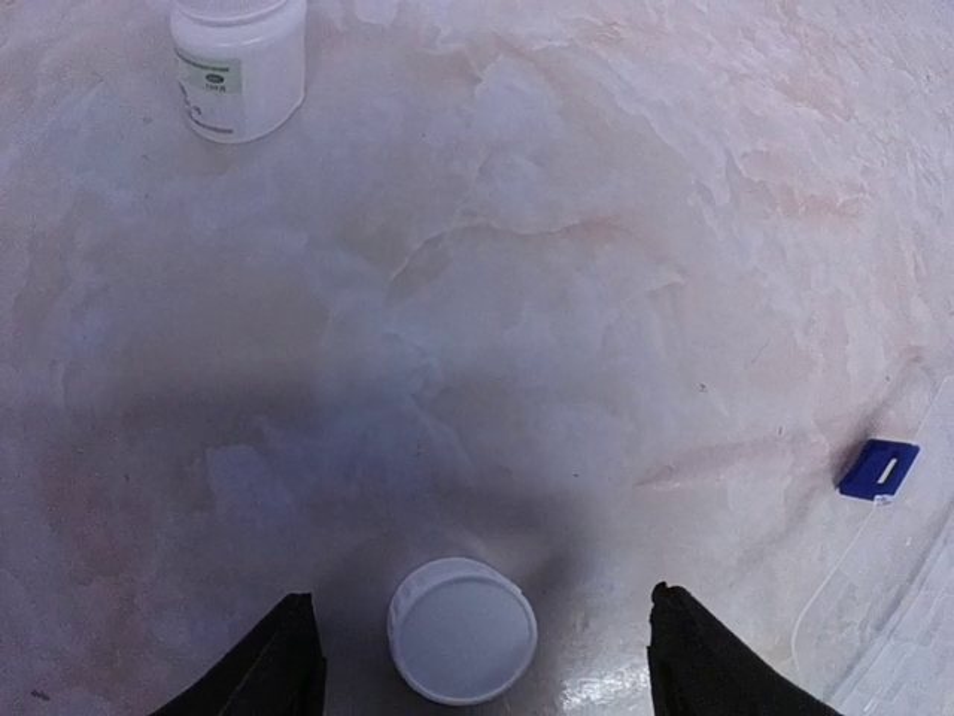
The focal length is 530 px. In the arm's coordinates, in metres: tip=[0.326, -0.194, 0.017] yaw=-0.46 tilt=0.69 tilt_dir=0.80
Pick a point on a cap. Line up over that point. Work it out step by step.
Cap: at (462, 625)
Spot straight below the gripper: (484, 619)
Error right in the image ~ -0.004 m
Error up in the image ~ 0.000 m
Image right, in the arm's axes = (cos(yaw), sin(yaw)) = (cos(-0.46), sin(-0.46)) = (0.896, -0.444)
Image up, in the arm's axes = (-sin(yaw), cos(yaw)) = (0.444, 0.896)
Move = error right * image right + error up * image up = -0.004 * (0.896, -0.444) + 0.000 * (0.444, 0.896) = (-0.004, 0.002) m
New position = tip + move = (0.326, -0.194) + (-0.004, 0.002) = (0.322, -0.192) m
Length of the move = sqrt((-0.004)**2 + 0.002**2) = 0.004 m
Already lined up (within 0.02 m)? 0.004 < 0.02, so yes
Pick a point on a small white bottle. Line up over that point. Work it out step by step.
Small white bottle: at (240, 48)
Spot straight below the gripper: (484, 619)
Error right in the image ~ -0.051 m
Error up in the image ~ 0.106 m
Image right, in the arm's axes = (cos(yaw), sin(yaw)) = (cos(-0.46), sin(-0.46)) = (0.896, -0.444)
Image up, in the arm's axes = (-sin(yaw), cos(yaw)) = (0.444, 0.896)
Move = error right * image right + error up * image up = -0.051 * (0.896, -0.444) + 0.106 * (0.444, 0.896) = (0.001, 0.118) m
New position = tip + move = (0.326, -0.194) + (0.001, 0.118) = (0.327, -0.076) m
Length of the move = sqrt(0.001**2 + 0.118**2) = 0.118 m
Already lined up (within 0.02 m)? 0.118 >= 0.02, so no
